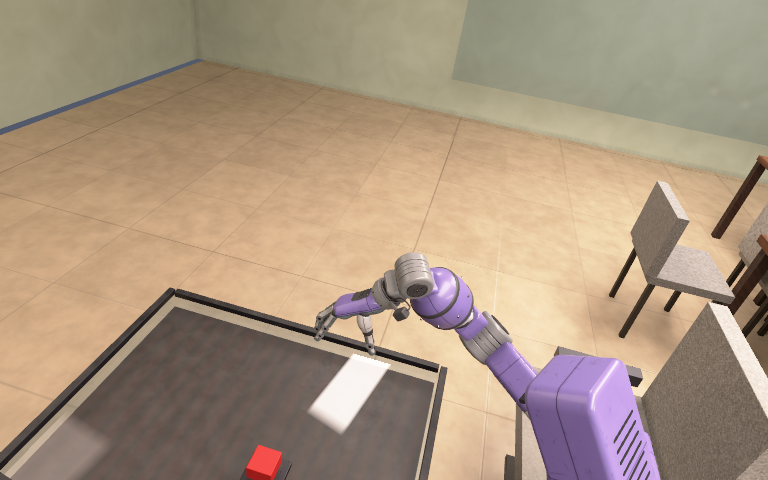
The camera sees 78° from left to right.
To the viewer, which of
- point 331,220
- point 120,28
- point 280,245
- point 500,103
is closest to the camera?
point 280,245

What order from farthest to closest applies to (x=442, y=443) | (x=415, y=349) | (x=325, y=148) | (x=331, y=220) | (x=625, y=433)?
(x=325, y=148), (x=331, y=220), (x=415, y=349), (x=442, y=443), (x=625, y=433)

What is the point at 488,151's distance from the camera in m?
5.07

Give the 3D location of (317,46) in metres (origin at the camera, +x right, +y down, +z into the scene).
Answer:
(-0.824, -2.397, 5.885)

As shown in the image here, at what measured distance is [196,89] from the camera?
5.38 meters

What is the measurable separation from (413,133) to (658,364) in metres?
3.35

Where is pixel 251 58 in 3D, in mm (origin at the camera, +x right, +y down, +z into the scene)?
(-1722, -2359, 6173)

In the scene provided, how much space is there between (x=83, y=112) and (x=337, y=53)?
9.433ft

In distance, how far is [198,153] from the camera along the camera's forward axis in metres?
4.09

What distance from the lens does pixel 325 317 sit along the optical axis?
99.0 cm

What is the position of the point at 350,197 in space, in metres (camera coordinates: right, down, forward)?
(-0.270, -0.343, 3.835)

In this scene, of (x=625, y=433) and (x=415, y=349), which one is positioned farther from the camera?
(x=415, y=349)

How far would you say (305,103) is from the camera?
18.059 ft

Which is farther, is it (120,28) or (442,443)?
(120,28)

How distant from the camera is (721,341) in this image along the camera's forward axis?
4.507ft

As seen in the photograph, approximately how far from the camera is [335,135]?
484.7 centimetres

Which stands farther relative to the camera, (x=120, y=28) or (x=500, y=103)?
(x=500, y=103)

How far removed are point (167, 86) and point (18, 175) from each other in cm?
229.6

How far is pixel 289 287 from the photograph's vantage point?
9.301 ft

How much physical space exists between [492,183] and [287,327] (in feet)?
11.00

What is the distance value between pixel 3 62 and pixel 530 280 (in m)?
4.47

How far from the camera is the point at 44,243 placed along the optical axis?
9.356 feet

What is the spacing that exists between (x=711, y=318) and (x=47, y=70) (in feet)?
17.04
